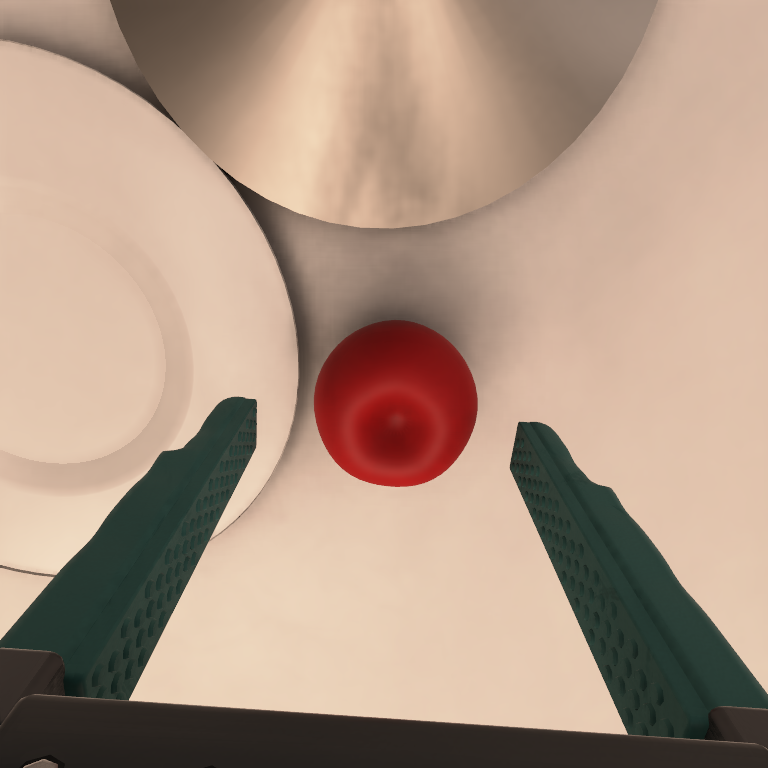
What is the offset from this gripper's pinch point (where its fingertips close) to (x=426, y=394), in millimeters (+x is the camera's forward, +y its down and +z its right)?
(-1, -12, 13)

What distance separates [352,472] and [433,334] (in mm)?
55

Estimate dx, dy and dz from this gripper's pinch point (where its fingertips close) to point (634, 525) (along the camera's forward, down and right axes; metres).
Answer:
(-0.053, 0.015, 0.053)

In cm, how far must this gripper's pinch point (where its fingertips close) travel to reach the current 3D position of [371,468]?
1.6

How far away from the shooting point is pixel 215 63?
0.562 ft

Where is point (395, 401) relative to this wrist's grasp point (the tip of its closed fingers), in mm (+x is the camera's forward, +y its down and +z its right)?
(4, -10, 3)

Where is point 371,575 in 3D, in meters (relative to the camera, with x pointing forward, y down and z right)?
(0.263, 0.095, -0.006)

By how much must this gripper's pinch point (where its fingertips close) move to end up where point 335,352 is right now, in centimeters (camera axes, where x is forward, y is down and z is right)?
(1.6, -2.7, -1.7)

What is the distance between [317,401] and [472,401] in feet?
0.172

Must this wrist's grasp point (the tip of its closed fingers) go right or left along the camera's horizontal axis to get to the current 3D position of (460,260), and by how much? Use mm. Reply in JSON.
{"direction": "right", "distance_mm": 30}

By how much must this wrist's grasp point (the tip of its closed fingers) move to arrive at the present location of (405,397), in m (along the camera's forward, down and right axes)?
(0.001, -0.011, 0.006)

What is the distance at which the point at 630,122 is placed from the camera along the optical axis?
7.62 inches

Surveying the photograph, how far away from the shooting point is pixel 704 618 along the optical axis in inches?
3.53

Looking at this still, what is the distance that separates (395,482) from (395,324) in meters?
0.054

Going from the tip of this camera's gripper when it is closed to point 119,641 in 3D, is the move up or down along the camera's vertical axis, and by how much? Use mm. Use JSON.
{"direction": "down", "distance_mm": 23}

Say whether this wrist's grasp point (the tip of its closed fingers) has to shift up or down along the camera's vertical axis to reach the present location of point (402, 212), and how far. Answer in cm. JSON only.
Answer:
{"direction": "up", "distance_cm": 7.7}

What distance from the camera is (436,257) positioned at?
211mm

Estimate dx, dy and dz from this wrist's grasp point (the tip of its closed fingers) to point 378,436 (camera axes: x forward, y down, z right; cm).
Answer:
(1.0, 0.2, -0.2)

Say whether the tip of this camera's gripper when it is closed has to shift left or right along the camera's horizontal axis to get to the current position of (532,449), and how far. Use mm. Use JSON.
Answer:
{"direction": "right", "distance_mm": 41}

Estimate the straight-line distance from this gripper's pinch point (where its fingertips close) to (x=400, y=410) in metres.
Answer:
0.013
